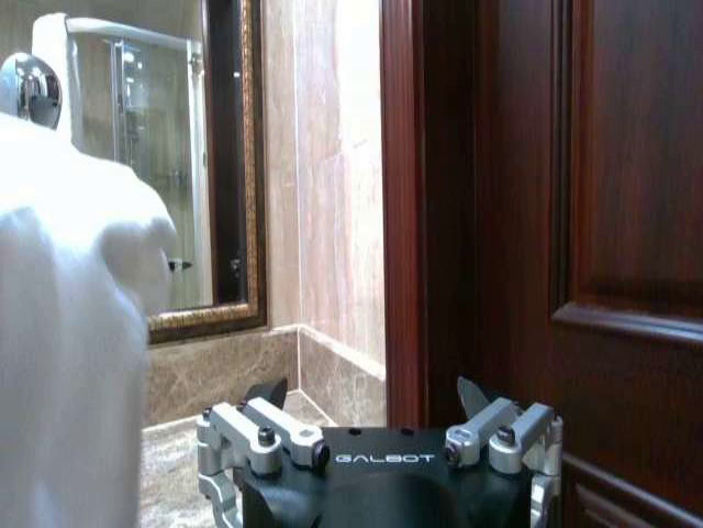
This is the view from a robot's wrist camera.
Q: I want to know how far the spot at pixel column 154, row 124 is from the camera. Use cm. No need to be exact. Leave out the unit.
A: 199
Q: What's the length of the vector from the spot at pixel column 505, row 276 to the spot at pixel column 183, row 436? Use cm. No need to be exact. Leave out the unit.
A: 61
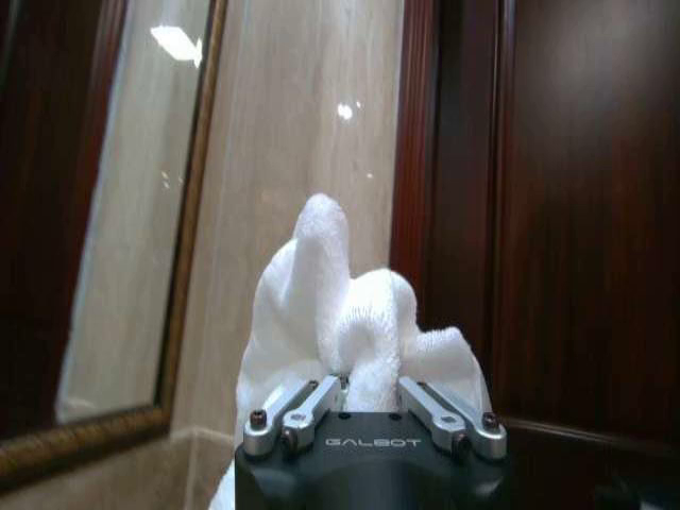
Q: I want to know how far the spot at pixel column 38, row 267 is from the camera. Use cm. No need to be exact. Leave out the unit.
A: 69
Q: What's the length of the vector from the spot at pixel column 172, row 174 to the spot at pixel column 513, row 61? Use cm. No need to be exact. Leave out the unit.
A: 80
